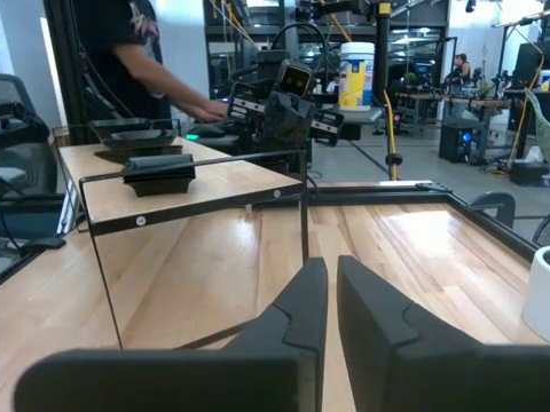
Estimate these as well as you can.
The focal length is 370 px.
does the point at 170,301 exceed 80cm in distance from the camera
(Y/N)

N.

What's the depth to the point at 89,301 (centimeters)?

45.3

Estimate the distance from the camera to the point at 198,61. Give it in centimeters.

501.3

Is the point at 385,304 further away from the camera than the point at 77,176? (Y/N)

N.

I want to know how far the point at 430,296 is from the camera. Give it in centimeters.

43.6

